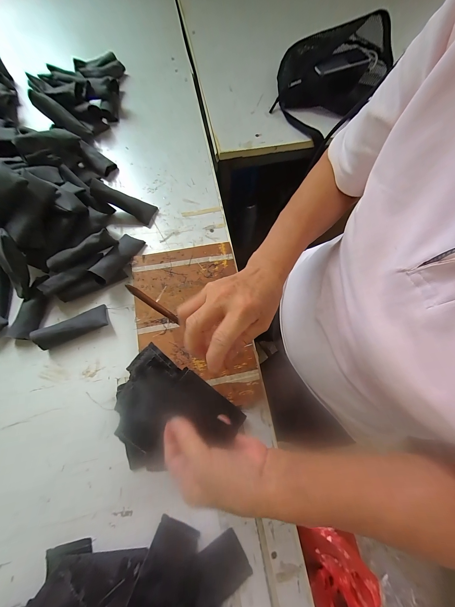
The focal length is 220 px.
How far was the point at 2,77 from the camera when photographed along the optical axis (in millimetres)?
469

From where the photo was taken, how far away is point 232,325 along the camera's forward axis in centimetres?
18.9

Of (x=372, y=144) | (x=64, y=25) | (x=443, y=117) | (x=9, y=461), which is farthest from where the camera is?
(x=64, y=25)

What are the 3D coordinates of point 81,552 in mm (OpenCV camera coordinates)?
(-188, 319, 279)

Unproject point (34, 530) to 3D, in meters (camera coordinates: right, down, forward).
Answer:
(-0.256, 0.300, 0.289)

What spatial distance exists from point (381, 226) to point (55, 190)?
45.1 cm

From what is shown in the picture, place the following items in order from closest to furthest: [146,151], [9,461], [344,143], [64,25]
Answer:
1. [344,143]
2. [9,461]
3. [146,151]
4. [64,25]

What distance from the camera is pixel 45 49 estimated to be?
627 millimetres

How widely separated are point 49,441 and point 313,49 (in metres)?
0.902

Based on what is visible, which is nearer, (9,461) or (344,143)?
(344,143)

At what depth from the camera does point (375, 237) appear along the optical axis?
8.19 inches

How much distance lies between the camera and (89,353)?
13.86 inches

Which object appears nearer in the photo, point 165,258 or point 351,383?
point 351,383

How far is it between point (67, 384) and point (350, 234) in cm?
44.3

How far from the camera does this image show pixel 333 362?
29.8 cm

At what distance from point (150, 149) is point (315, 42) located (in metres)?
0.441

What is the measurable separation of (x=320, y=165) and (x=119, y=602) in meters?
0.588

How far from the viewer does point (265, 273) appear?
23.4cm

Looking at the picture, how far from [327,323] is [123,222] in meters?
0.400

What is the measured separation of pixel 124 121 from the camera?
1.572 ft

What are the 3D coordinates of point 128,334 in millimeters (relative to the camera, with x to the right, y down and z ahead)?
(-163, 50, 358)

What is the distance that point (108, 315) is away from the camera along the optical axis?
36.9 cm

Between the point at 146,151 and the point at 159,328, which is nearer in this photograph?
the point at 159,328
